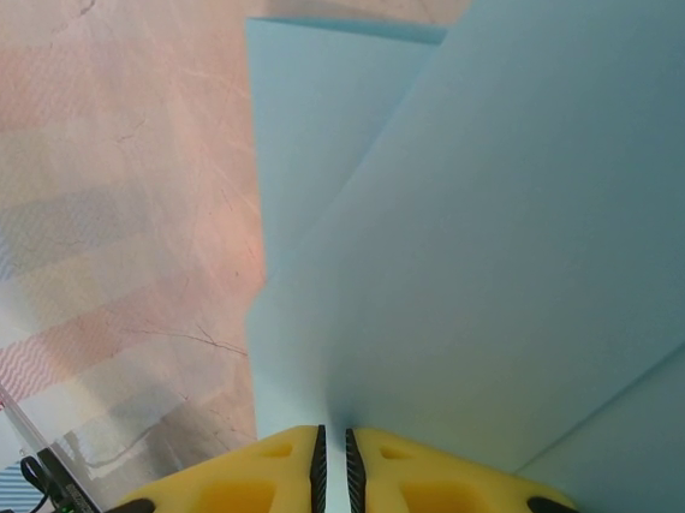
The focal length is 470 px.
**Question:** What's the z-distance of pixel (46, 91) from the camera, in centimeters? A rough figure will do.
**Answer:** Maybe 13 cm.

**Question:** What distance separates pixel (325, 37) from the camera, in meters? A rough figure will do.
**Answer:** I'd say 0.06 m.

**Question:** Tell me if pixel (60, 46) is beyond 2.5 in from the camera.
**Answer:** yes

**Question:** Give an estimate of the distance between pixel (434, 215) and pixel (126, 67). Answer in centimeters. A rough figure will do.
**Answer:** Somewhere around 8 cm.

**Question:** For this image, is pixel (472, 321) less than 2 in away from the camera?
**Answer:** no

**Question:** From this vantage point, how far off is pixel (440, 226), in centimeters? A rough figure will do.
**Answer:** Its depth is about 6 cm.

